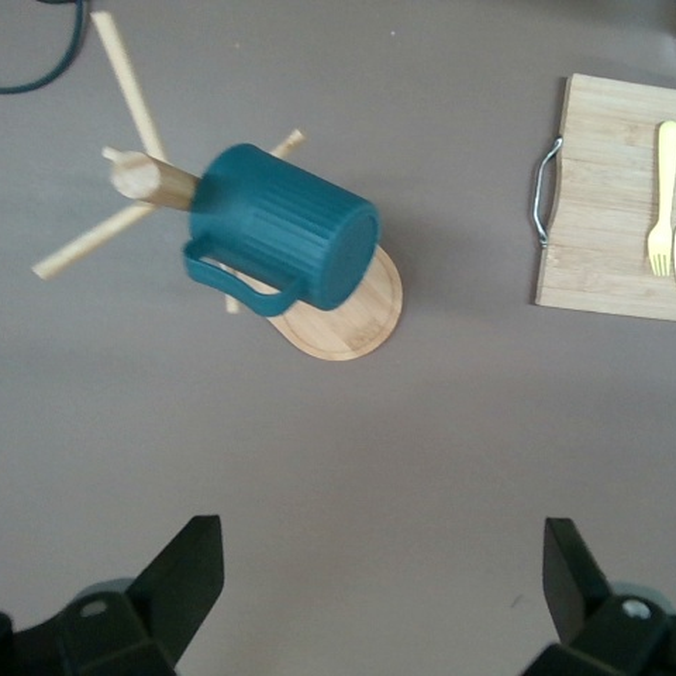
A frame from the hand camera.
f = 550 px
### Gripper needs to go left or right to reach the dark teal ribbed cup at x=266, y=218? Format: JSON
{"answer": "left"}

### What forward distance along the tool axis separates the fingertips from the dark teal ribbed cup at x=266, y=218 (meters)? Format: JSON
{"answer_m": 0.173}

